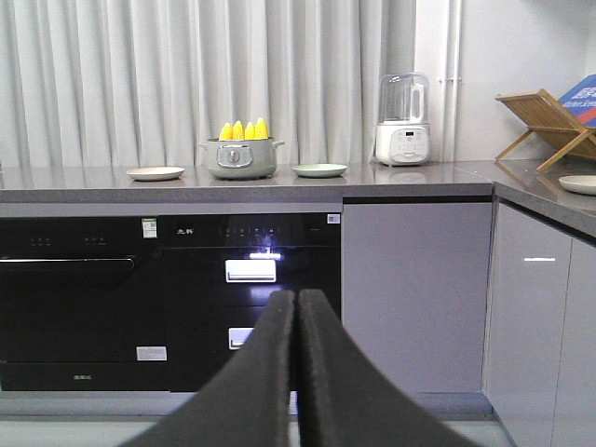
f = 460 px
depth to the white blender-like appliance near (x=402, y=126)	5.9 feet
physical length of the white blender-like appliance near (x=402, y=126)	1.2 feet
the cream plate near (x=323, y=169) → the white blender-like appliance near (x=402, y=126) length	1.4 feet
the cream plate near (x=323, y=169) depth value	5.1 feet
